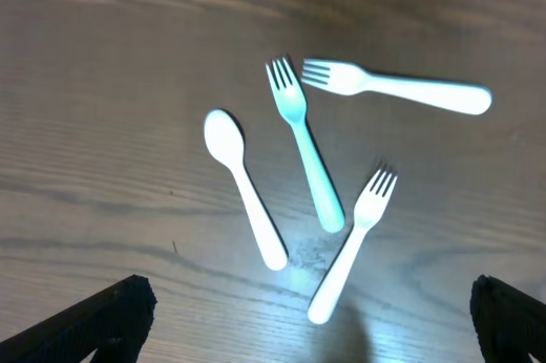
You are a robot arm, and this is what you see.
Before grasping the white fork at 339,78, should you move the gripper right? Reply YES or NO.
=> YES.
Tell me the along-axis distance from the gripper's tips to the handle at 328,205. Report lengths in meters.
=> 0.196 m.
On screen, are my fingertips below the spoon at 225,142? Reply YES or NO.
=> YES.
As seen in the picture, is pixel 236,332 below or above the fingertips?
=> Below.
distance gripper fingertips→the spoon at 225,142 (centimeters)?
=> 24.2 cm.
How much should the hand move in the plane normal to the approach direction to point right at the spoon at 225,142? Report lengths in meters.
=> Left by 0.077 m, then down by 0.040 m.
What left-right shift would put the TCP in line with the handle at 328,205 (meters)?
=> Right by 0.018 m.
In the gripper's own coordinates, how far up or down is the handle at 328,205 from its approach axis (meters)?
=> Down by 0.089 m.
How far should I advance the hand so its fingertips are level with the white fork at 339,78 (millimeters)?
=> 235 mm.
